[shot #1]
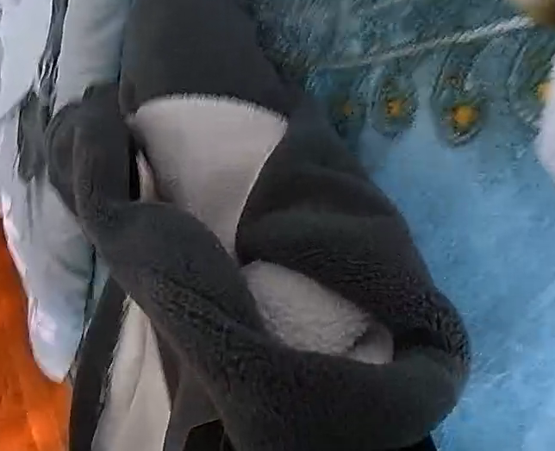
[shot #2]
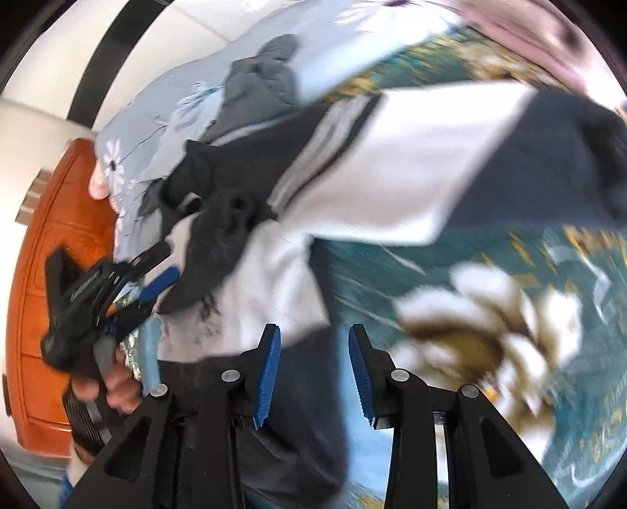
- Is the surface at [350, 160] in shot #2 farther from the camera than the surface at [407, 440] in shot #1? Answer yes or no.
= yes
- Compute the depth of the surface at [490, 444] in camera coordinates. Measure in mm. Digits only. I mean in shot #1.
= 134
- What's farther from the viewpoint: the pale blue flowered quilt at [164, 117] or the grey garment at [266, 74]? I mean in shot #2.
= pale blue flowered quilt
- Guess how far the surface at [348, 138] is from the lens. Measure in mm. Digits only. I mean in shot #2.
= 201
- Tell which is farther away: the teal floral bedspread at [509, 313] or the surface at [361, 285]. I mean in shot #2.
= surface at [361, 285]
